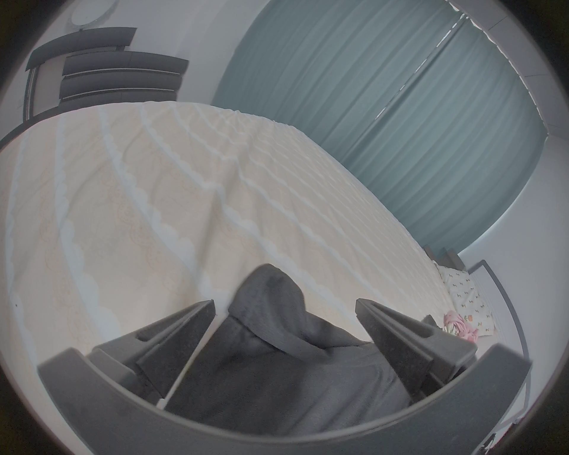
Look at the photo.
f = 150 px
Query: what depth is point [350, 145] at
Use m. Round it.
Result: 1.16 m
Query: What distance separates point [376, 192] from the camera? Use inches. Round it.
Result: 50 in
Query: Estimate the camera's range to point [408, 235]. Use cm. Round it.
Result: 88 cm
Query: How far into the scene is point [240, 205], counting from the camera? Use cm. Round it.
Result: 18 cm
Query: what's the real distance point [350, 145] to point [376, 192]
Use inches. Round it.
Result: 19 in
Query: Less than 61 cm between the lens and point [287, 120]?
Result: no
